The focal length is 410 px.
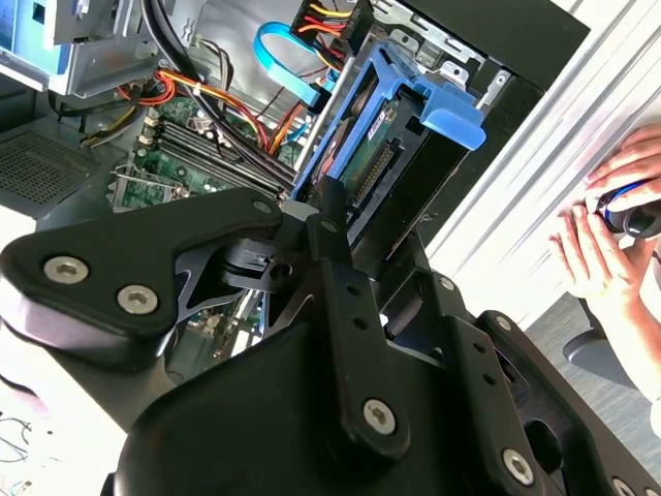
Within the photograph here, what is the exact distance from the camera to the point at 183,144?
0.408 meters

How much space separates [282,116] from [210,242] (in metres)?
0.345

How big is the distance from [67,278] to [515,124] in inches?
9.39

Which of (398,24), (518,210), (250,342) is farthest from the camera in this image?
(250,342)

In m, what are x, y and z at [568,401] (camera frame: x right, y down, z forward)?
(0.056, 0.037, 0.095)

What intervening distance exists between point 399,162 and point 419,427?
8.0 centimetres

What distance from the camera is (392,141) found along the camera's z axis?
0.127 metres

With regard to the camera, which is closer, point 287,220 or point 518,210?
point 287,220

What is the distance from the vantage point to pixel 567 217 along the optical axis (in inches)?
17.66

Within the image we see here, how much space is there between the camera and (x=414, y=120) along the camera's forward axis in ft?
0.403

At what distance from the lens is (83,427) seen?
2.50 inches

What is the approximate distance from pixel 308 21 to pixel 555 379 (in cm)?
21.7

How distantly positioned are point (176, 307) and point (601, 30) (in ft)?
1.462

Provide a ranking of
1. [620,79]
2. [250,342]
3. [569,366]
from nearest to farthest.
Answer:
[620,79] < [250,342] < [569,366]

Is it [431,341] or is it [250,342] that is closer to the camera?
[431,341]

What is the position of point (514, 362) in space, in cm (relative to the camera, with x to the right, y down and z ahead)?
(4.8, 3.0, 10.6)

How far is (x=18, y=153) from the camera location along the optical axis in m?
0.349

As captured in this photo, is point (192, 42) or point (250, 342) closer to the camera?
point (192, 42)

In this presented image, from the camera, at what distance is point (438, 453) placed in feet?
0.233

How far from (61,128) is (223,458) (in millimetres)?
461

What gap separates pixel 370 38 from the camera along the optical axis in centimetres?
22.3

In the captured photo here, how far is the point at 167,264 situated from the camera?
3.04 inches

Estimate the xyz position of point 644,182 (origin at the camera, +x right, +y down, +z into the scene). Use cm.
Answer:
(30.4, -6.1, 38.9)
